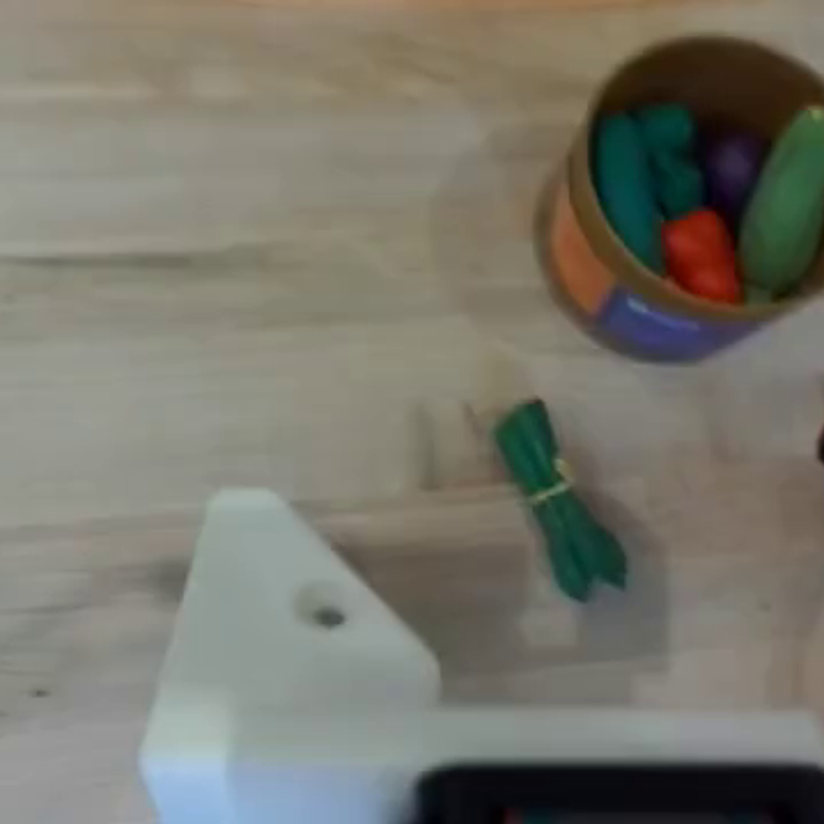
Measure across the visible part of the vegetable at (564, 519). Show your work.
Physical size ≈ 9.9 cm
Opposite edges: (510, 410), (598, 586)
Apparent size = √((598 − 510)² + (586 − 410)²) = 197 px
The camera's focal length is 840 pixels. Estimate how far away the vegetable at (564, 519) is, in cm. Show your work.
Depth = focal length × physical size ÷ apparent size = 840 × 9.9 ÷ 197 = 42.2 cm
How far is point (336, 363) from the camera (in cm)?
44.1
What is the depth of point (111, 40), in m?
0.505
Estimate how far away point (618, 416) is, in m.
0.449
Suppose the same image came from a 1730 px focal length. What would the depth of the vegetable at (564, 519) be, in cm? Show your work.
Depth = focal length × physical size ÷ apparent size = 1730 × 9.9 ÷ 197 = 86.9 cm
